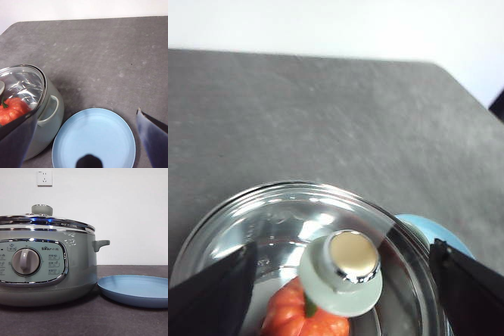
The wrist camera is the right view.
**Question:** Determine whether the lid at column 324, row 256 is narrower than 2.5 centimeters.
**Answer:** No.

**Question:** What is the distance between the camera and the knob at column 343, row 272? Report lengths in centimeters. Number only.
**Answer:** 24.1

